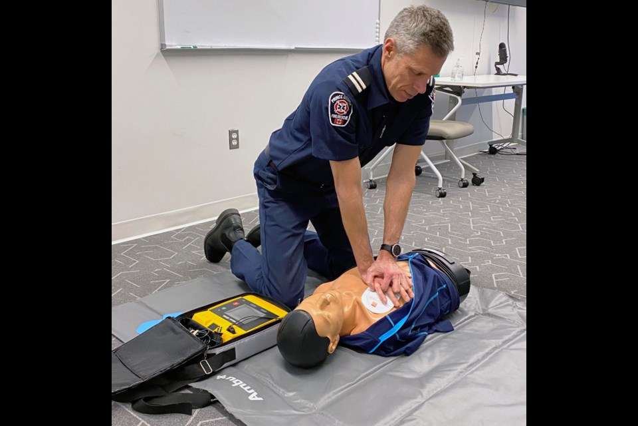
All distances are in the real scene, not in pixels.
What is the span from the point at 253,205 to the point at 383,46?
6.58 ft

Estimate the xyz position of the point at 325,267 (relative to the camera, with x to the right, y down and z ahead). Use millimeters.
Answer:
(31, 237, 2467)

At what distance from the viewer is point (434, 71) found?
170 cm

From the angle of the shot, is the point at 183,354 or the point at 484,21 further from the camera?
the point at 484,21

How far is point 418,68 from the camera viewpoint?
1.67 m

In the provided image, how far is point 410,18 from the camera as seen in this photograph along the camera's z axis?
1639 millimetres

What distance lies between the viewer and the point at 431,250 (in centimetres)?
211

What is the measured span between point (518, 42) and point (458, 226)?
134 inches

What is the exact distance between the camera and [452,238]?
303 centimetres

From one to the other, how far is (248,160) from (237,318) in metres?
1.77

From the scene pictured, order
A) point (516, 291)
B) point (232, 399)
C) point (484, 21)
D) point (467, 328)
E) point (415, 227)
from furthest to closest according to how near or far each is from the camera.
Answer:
1. point (484, 21)
2. point (415, 227)
3. point (516, 291)
4. point (467, 328)
5. point (232, 399)

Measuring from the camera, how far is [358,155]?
1935 mm

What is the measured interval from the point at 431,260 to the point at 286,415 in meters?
0.81

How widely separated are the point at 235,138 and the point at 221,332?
6.00ft

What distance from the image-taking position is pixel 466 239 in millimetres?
3018

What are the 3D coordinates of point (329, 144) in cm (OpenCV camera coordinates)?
(3, -22, 181)

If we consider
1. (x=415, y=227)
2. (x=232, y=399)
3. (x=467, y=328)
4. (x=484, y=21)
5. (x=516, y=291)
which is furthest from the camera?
(x=484, y=21)

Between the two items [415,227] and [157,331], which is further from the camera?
[415,227]

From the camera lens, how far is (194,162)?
329 centimetres

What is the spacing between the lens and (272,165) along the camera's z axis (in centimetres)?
222

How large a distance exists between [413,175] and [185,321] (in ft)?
3.23

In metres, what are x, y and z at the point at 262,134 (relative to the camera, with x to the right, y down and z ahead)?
(-0.36, -0.50, 3.59)

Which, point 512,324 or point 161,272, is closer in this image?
point 512,324
